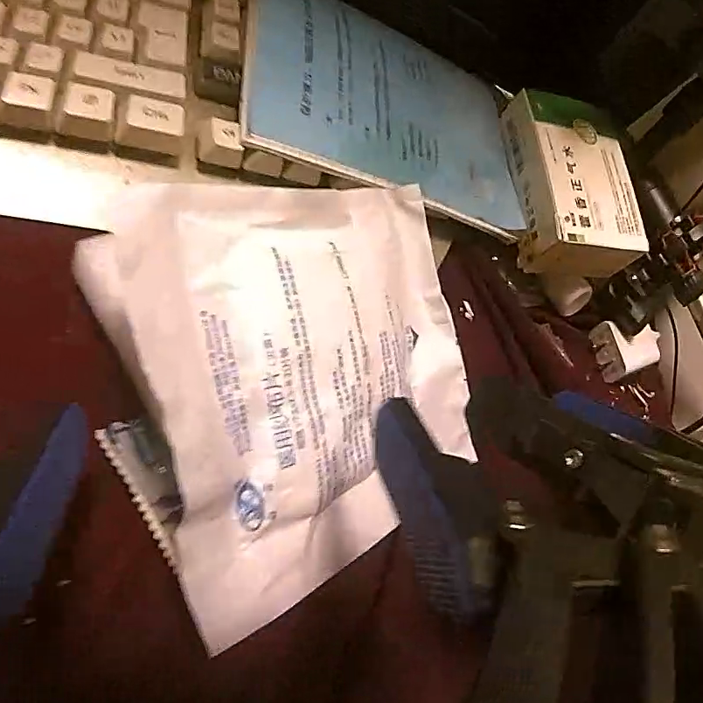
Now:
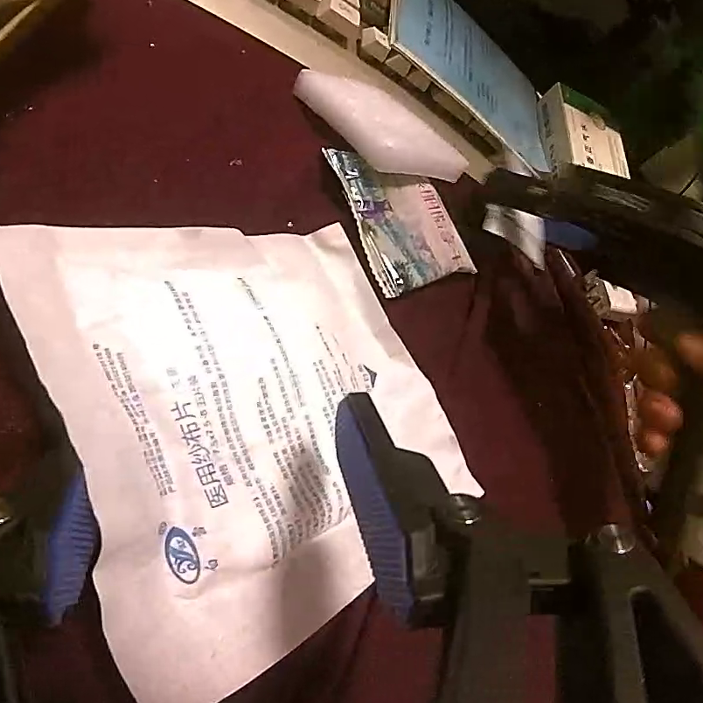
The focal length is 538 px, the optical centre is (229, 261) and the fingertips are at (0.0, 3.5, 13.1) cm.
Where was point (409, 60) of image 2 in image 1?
[278, 155]
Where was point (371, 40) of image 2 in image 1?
[210, 145]
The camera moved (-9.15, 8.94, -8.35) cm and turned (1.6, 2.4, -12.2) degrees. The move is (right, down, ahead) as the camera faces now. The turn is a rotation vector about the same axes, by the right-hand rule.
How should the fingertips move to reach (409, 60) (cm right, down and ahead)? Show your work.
Match in image 1: (278, 155)
Lens distortion: too large to triangulate
Depth by eye: about 29.9 cm
Right of the camera: about 11.0 cm
Down from the camera: about -12.2 cm
From the fingertips = (right, down, depth) - fingertips = (11.0, -12.2, 29.9) - (0.0, 3.5, 13.1) = (11.0, -15.7, 16.8) cm
If I closed now, would that point be between the fingertips? no
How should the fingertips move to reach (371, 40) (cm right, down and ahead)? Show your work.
Match in image 1: (210, 145)
Lens distortion: too large to triangulate
Depth by eye: about 29.3 cm
Right of the camera: about 8.4 cm
Down from the camera: about -13.1 cm
From the fingertips = (right, down, depth) - fingertips = (8.4, -13.1, 29.3) - (0.0, 3.5, 13.1) = (8.4, -16.6, 16.2) cm
If I closed now, would that point be between the fingertips? no
